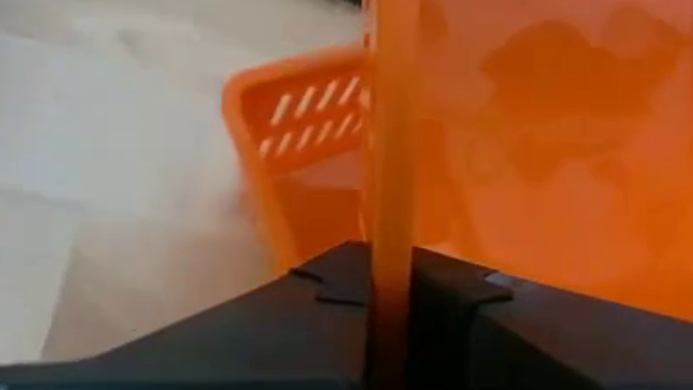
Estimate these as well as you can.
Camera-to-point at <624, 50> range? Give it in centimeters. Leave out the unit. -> 17.7
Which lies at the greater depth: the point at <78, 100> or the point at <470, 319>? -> point at <78, 100>
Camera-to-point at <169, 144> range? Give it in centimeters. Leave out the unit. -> 18.3
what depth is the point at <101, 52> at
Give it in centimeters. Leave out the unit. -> 18.0
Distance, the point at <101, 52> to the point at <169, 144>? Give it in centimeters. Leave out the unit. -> 3.7
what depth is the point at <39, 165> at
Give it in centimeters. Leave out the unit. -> 16.5
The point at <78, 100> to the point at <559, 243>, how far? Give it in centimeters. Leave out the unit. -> 15.5
